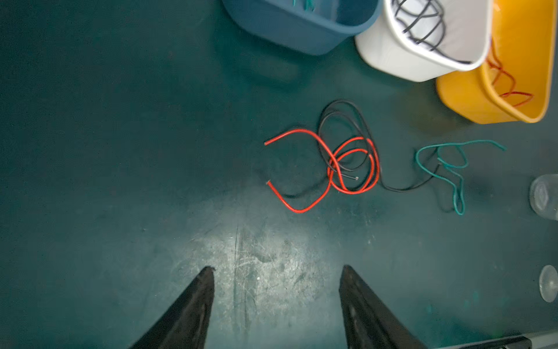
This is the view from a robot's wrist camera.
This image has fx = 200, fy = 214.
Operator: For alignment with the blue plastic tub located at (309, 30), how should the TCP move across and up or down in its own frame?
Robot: right: 1.4 inches; up: 4.5 inches
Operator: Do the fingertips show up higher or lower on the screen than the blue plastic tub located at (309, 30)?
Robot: lower
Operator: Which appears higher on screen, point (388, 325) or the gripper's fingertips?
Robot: the gripper's fingertips
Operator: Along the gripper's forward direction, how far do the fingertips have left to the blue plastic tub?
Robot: about 6.1 inches
